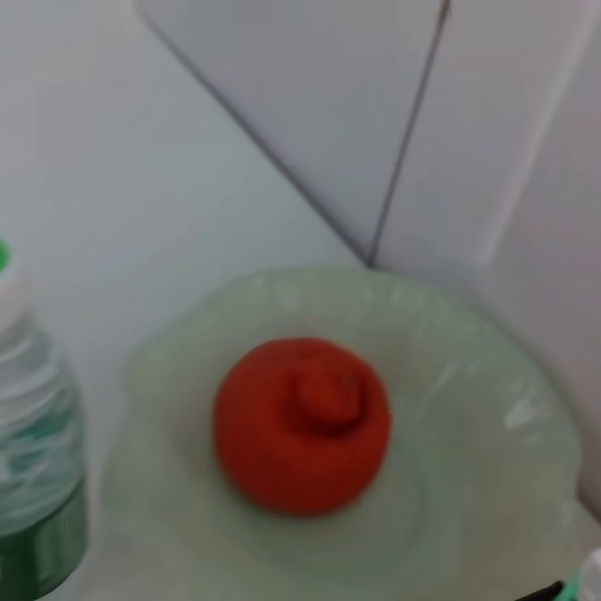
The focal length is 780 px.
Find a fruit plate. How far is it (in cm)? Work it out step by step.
Position in the image: (496, 520)
Endpoints: (121, 444), (578, 444)
Size in the image = 578 - 121 = 457 px
Physical size: about 21.8 cm
Depth = focal length * physical size / size in the image = 780 * 21.8 / 457 = 37.2 cm
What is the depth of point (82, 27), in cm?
64.7
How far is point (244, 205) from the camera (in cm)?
53.4
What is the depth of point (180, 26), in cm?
64.5
